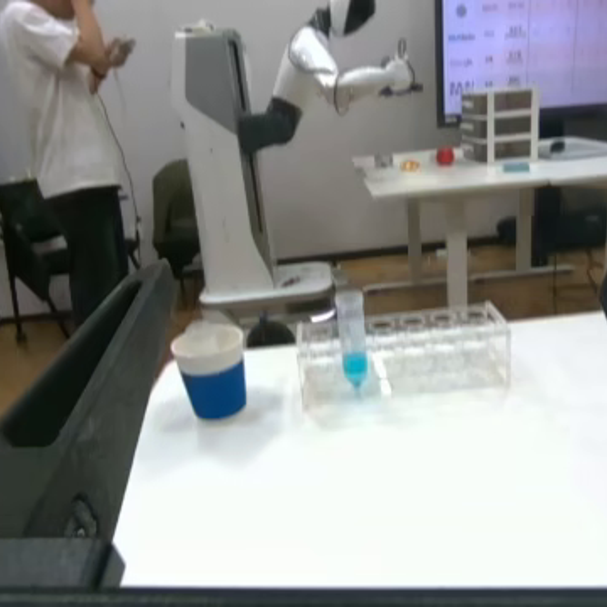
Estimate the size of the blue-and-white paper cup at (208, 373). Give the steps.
Physical size ≈ 10.6 cm
Endpoints: (206, 324), (211, 418)
Apparent size = √((211 − 206)² + (418 − 324)²) = 94 px
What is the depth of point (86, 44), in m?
1.875
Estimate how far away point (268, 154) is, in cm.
339.4
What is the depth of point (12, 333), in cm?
295.8
